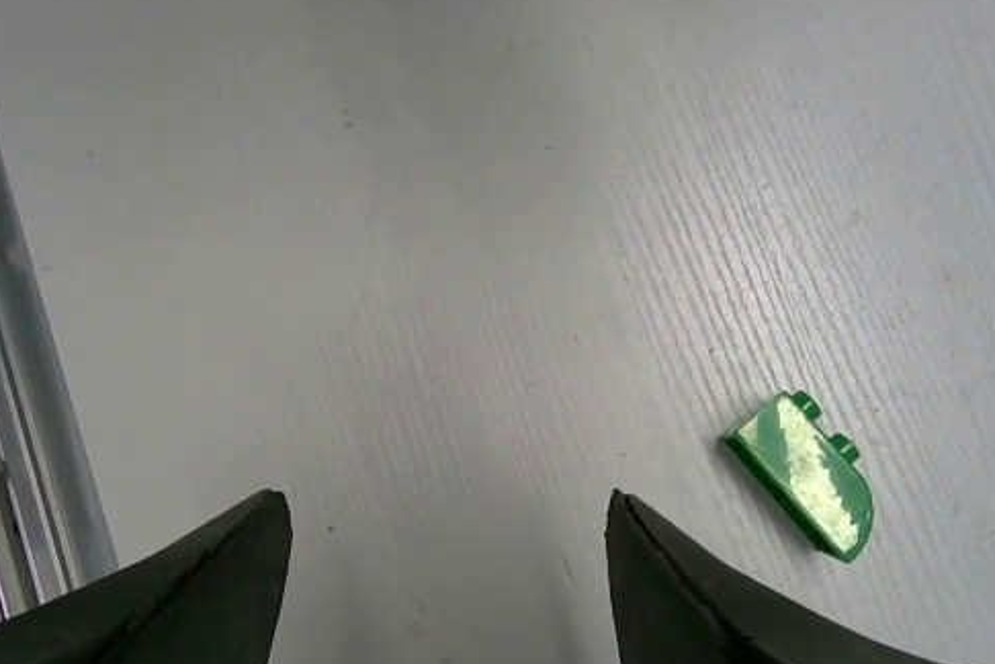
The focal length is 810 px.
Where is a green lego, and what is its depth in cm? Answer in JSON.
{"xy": [795, 462], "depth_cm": 22.3}
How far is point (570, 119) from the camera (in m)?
0.270
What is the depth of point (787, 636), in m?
0.084
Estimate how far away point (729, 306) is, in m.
0.258
